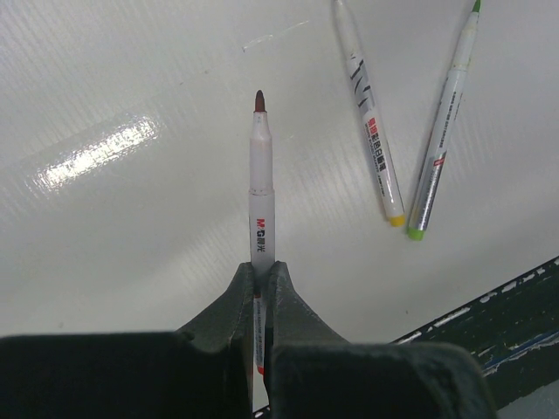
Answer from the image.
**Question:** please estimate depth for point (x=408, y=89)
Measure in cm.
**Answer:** About 18.6 cm.

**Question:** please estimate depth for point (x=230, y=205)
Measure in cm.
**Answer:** About 18.9 cm.

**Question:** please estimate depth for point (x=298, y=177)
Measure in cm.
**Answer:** About 19.1 cm.

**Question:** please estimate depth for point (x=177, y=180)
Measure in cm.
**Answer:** About 17.9 cm.

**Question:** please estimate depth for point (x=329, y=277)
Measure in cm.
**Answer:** About 21.6 cm.

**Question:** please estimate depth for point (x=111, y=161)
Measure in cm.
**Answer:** About 17.1 cm.

